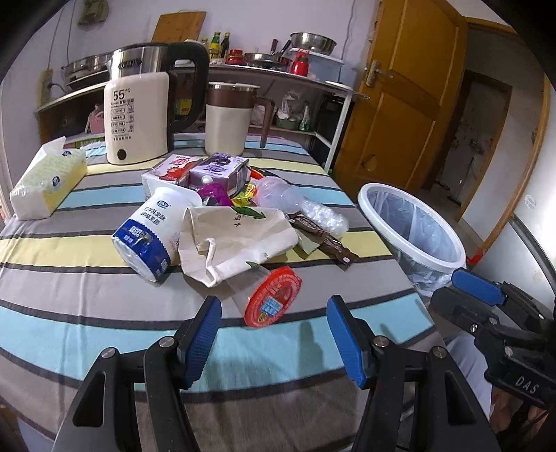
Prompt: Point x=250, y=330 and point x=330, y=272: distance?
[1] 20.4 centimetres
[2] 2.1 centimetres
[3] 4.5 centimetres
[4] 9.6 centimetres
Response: 4

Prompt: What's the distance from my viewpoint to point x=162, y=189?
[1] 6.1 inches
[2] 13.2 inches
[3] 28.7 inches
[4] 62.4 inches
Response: 1

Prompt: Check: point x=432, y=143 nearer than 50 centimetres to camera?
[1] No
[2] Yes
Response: 1

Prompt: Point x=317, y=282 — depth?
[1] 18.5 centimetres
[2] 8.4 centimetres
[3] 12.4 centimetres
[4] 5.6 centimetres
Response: 1

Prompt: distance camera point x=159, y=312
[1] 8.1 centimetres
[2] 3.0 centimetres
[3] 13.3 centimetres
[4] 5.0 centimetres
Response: 3

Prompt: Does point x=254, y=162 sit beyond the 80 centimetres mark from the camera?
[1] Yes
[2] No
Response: 2

